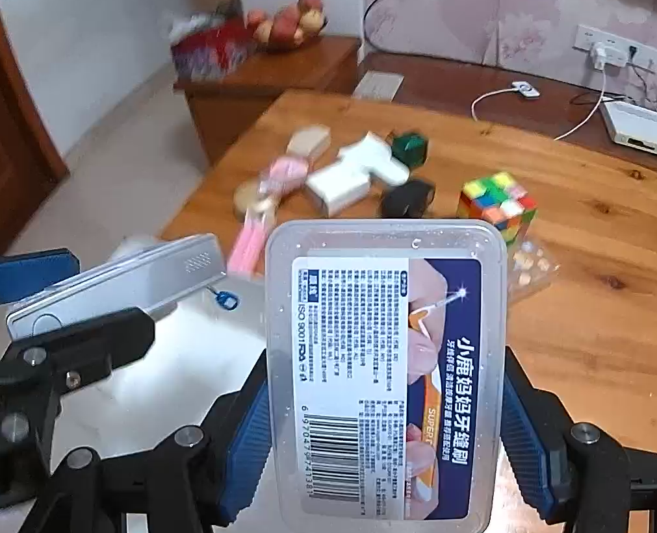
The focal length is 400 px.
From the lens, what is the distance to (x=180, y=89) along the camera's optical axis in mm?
1086

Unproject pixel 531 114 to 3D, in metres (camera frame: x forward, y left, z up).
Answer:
(0.990, -0.576, 0.441)

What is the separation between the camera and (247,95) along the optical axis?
3.424 ft

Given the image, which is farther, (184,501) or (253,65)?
(253,65)

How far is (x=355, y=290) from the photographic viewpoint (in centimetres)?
9.3

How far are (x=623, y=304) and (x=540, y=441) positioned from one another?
0.340 meters

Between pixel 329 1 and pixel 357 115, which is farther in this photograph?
pixel 329 1

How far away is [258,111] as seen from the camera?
3.549ft

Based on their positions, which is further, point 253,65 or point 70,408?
point 253,65

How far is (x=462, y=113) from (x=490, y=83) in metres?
0.241

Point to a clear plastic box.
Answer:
[385,377]

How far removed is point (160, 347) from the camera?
1.122 feet

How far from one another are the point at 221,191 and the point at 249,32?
86.7 cm

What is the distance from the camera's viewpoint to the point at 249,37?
42.00 inches

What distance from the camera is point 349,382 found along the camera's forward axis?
93 millimetres

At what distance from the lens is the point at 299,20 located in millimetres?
1047

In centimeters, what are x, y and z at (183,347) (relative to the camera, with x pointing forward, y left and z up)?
(34.1, 13.2, -7.2)

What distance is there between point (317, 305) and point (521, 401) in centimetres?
5.4
